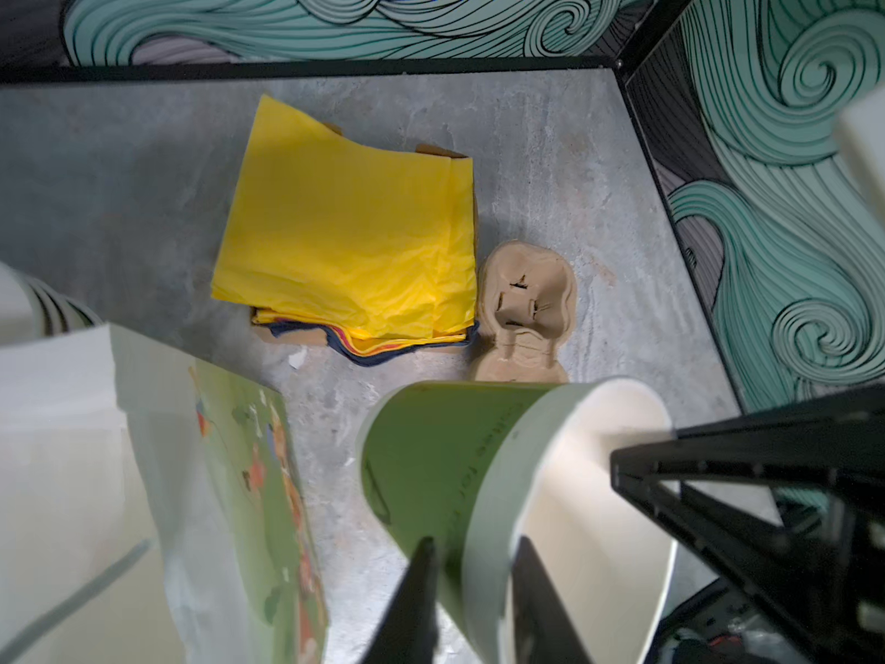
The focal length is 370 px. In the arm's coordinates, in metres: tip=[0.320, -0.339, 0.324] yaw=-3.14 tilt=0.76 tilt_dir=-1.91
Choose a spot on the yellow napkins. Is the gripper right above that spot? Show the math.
Yellow napkins: at (347, 231)
Spot straight below the gripper: (469, 550)
Offset right in the picture: about -0.047 m
Offset up in the picture: about 0.217 m
Picture right, in the arm's axes = (cos(yaw), sin(yaw)) = (cos(-3.14), sin(-3.14)) = (-1.000, -0.002)
Picture up, in the arm's axes = (-sin(yaw), cos(yaw)) = (0.002, -1.000)
Move = offset right * picture right + offset up * picture up = -0.047 * (-1.000, -0.002) + 0.217 * (0.002, -1.000) = (0.047, -0.217) m
Goal = tip + move = (0.320, -0.339) + (0.047, -0.217) = (0.367, -0.556) m
Length of the move = sqrt(0.047^2 + (-0.217)^2) = 0.222 m
Lined up (within 0.02 m)? 0.222 >= 0.02, so no
